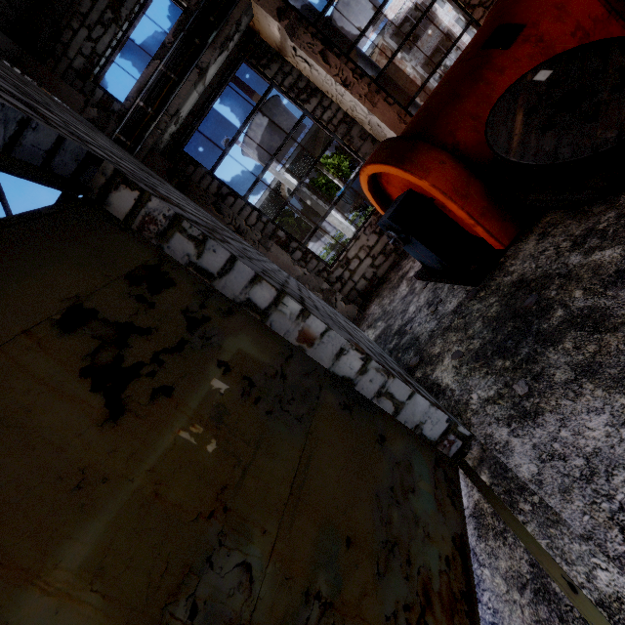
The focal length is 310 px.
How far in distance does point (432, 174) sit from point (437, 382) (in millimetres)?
2747

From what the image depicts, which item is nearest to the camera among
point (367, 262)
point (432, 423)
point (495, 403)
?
point (432, 423)

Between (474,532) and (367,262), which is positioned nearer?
(474,532)

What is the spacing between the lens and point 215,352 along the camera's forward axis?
2.14 metres

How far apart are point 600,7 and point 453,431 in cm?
585

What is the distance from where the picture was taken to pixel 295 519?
1.74m

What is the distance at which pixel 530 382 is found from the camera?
2.85 metres

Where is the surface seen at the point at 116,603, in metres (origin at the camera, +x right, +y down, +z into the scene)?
(-0.74, 1.09, 1.17)

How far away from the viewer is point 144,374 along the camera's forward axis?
1.77 m

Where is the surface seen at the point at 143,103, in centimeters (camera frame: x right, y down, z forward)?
(-382, -472, 704)

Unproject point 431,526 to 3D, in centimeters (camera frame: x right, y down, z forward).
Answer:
(86, 155, 226)

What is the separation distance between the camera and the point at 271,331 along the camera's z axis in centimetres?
259

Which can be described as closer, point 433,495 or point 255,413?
point 255,413

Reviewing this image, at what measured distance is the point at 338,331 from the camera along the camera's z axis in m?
2.89

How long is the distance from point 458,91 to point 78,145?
4845mm

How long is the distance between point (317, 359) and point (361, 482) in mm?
973

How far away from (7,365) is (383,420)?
2.46 meters

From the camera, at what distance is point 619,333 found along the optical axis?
2469 millimetres

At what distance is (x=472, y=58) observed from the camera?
4.58 meters

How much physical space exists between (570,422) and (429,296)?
3595 millimetres

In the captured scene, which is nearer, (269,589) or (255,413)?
(269,589)

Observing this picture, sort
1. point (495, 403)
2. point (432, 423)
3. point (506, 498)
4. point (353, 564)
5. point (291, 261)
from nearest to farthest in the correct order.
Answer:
point (353, 564) < point (506, 498) < point (432, 423) < point (495, 403) < point (291, 261)

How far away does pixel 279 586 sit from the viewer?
150cm
